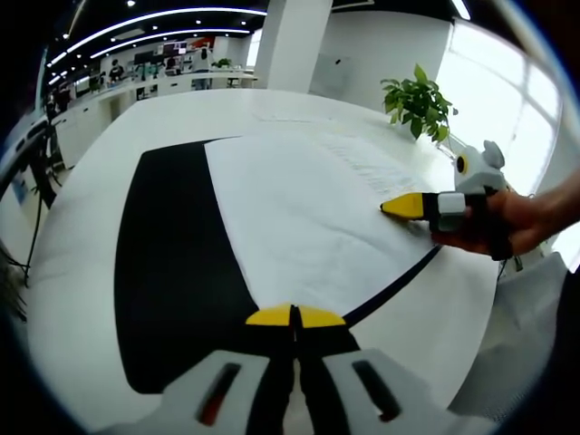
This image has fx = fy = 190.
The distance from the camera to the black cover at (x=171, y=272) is 4.8 inches.
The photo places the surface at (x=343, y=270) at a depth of 5.9 inches.
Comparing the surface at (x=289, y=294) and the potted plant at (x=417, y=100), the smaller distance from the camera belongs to the surface at (x=289, y=294).
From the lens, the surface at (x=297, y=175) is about 9.4 inches away.
